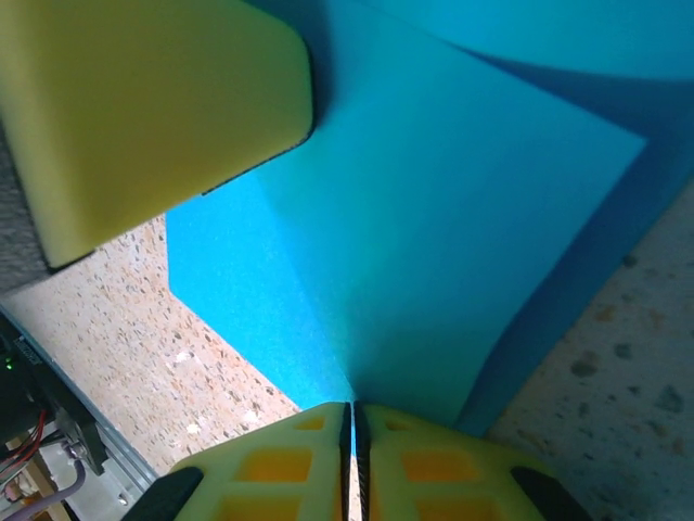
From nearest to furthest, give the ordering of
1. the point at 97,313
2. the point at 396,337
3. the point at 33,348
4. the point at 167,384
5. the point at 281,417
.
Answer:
the point at 396,337
the point at 281,417
the point at 167,384
the point at 97,313
the point at 33,348

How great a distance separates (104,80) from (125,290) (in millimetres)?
133

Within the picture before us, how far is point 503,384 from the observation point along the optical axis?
6.7 centimetres

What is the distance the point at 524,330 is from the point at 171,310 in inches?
4.45

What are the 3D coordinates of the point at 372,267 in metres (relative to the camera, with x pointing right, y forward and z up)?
(0.004, 0.075, 0.000)

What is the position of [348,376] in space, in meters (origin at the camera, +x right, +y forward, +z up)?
(0.000, 0.090, -0.024)

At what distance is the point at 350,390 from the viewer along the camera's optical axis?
0.09 metres

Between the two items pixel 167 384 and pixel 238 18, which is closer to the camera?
pixel 238 18

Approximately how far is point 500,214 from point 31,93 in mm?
53

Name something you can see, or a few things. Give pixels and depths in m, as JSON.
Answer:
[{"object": "sheet", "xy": [434, 217], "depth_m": 0.063}]

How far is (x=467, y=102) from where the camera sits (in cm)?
5.3

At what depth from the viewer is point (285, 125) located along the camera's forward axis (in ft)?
0.20

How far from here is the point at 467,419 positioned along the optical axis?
74mm

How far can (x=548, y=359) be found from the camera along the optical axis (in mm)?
60

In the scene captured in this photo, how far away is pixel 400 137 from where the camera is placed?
0.201 feet

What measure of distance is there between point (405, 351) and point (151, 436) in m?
0.19

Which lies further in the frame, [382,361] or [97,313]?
[97,313]

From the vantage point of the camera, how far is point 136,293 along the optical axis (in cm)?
15.1
